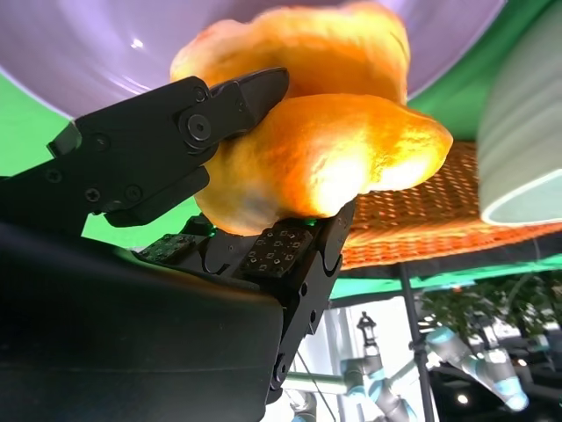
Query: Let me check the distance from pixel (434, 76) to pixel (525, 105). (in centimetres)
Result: roughly 4.6 centimetres
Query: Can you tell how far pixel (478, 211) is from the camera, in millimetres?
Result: roughly 262 millimetres
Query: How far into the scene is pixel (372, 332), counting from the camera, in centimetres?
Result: roughly 149.7 centimetres
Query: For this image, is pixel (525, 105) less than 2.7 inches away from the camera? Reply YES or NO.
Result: NO
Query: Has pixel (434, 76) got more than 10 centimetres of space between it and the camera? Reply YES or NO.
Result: YES
